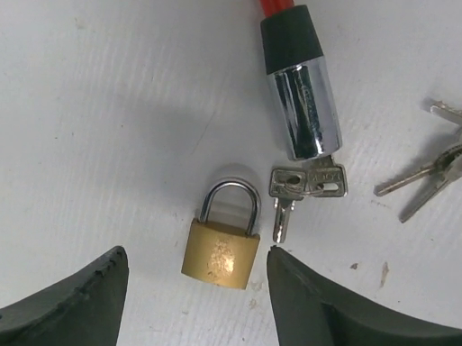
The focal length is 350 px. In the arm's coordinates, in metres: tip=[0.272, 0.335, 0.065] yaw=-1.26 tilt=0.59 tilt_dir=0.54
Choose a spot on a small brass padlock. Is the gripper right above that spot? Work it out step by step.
Small brass padlock: at (221, 250)
Where the gripper would land: (208, 227)
Error right in the image ≈ 0.008 m
Error up in the image ≈ -0.012 m
Image right, in the arm's axes = (cos(yaw), sin(yaw)) = (cos(-1.26), sin(-1.26)) = (0.306, -0.952)
Image up, in the arm's axes = (-sin(yaw), cos(yaw)) = (0.952, 0.306)
Move = error right × image right + error up × image up = 0.008 × (0.306, -0.952) + (-0.012) × (0.952, 0.306) = (-0.009, -0.011) m
Goal = tip + move = (0.272, 0.335) + (-0.009, -0.011) = (0.263, 0.324) m
Distance to move = √((-0.009)² + (-0.011)²) = 0.014 m
Lined up (within 0.02 m)? 0.014 < 0.02, so yes
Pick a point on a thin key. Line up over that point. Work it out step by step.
Thin key: at (457, 169)
Where the gripper would land: (208, 227)
Error right in the image ≈ 0.115 m
Error up in the image ≈ 0.034 m
Image right, in the arm's axes = (cos(yaw), sin(yaw)) = (cos(-1.26), sin(-1.26)) = (0.306, -0.952)
Image up, in the arm's axes = (-sin(yaw), cos(yaw)) = (0.952, 0.306)
Move = error right × image right + error up × image up = 0.115 × (0.306, -0.952) + 0.034 × (0.952, 0.306) = (0.068, -0.099) m
Goal = tip + move = (0.272, 0.335) + (0.068, -0.099) = (0.340, 0.236) m
Distance to move = √(0.068² + (-0.099)²) = 0.120 m
Lined up before the move (within 0.02 m)? 0.120 ≥ 0.02, so no
